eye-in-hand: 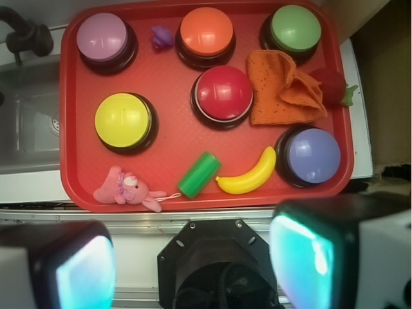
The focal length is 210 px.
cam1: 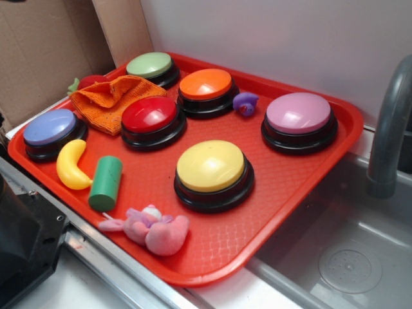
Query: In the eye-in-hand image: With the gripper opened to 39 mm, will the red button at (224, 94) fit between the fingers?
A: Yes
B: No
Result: B
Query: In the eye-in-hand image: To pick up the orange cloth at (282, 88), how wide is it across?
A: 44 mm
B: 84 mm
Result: B
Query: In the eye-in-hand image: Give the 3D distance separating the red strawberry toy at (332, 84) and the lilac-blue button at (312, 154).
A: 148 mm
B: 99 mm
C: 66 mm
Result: B
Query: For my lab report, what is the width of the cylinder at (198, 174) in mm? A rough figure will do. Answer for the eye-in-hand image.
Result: 27 mm
